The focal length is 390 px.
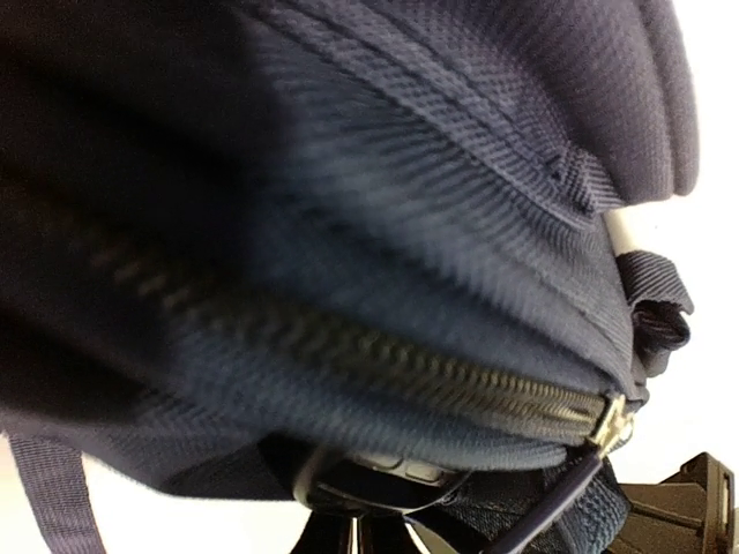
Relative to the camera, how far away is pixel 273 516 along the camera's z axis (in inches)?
7.27

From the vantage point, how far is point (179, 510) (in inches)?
5.93

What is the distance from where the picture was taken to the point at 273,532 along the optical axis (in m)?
0.182
